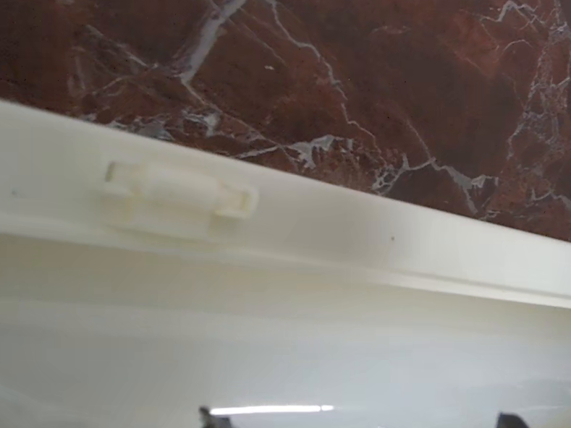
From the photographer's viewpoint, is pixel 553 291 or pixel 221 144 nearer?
pixel 553 291

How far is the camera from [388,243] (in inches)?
4.70

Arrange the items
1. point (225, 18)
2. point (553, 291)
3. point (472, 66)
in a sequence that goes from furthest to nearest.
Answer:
point (472, 66)
point (225, 18)
point (553, 291)

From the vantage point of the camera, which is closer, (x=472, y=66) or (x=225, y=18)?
(x=225, y=18)

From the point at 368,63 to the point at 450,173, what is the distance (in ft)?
0.21

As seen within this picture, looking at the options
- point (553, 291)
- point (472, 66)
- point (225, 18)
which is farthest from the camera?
point (472, 66)

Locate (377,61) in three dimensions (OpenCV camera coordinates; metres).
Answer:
(0.040, -0.062, 0.201)

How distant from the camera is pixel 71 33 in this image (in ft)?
0.52

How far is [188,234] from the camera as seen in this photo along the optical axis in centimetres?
9.9

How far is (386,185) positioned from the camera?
210mm

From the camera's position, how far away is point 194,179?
9.8 centimetres

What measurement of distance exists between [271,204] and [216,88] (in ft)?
0.28

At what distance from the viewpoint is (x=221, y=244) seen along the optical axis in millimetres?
102

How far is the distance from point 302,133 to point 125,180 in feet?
0.35

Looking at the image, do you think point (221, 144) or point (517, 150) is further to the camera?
point (517, 150)

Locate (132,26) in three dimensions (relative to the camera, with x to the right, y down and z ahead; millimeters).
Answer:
(-49, -58, 164)

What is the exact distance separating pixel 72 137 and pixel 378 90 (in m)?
0.14

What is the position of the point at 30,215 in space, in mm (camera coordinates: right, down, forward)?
(-41, 0, 88)

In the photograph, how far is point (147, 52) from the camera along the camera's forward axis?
16.7 centimetres

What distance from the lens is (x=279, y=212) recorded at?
0.350ft

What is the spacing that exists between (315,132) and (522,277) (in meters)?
0.09

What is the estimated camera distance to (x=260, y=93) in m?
0.18

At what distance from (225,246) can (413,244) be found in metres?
0.05
